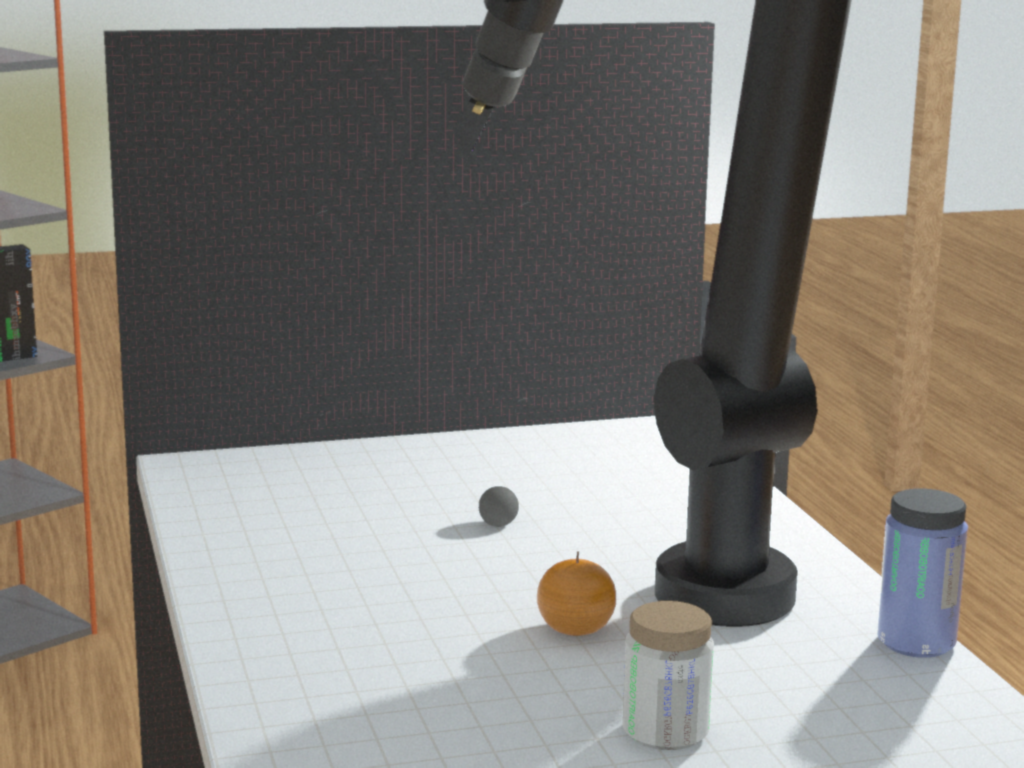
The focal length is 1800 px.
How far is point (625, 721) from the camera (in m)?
1.338
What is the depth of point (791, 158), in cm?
140.6
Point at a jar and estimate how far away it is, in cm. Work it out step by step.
Location: (668, 675)
Edges: (665, 749), (671, 601)
Size in pixels = √((671 − 665)² + (749 − 601)²) = 148 px
Physical size ≈ 10.8 cm
Distance from the camera = focal length × physical size ÷ size in pixels = 1800 × 10.8 ÷ 148 = 131.4 cm
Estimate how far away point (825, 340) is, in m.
4.898
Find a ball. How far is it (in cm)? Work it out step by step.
Location: (498, 506)
Edges: (478, 506), (518, 506)
Size in pixels = 518 − 478 = 40 px
Physical size ≈ 3.8 cm
Distance from the camera = focal length × physical size ÷ size in pixels = 1800 × 3.8 ÷ 40 = 171.0 cm
